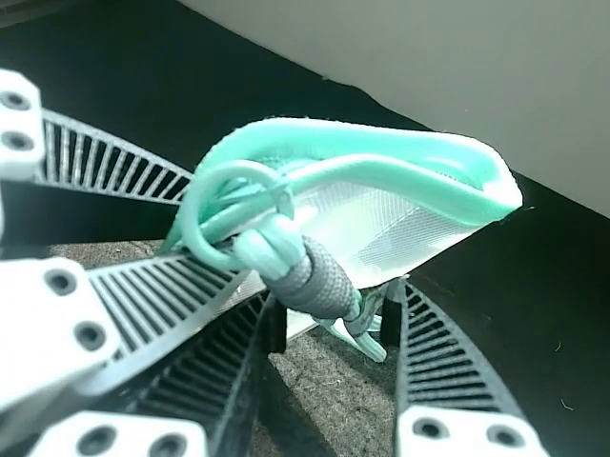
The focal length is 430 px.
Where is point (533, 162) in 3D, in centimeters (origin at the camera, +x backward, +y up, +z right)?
(-39.5, 5.5, 21.1)

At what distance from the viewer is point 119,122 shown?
49.2cm

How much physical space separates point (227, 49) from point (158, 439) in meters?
0.619

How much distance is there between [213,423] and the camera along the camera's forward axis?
8.2 centimetres

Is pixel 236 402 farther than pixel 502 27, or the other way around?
pixel 502 27

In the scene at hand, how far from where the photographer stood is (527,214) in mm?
428

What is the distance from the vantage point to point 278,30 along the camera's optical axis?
536 millimetres

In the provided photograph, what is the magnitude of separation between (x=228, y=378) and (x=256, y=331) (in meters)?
0.014

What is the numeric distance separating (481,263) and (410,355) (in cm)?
31.9

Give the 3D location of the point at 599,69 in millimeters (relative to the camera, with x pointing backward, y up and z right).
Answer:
(-314, 112, 217)

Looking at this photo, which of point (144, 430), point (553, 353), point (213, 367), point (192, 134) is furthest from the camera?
point (192, 134)

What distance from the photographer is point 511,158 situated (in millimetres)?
409

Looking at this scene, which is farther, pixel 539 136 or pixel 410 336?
pixel 539 136

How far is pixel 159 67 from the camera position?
574mm

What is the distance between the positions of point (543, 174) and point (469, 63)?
12.2 cm

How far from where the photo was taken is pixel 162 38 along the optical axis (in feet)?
2.045

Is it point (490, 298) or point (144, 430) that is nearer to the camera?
point (144, 430)

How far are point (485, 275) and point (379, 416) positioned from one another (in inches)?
6.22

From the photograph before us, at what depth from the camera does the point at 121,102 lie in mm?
517

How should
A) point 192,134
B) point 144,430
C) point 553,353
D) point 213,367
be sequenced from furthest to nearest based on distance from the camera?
point 192,134
point 553,353
point 213,367
point 144,430

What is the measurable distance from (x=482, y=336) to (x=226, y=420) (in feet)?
0.991

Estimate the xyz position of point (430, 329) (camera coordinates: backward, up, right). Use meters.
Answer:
(-0.104, -0.026, 0.031)

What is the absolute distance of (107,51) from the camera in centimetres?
58.9
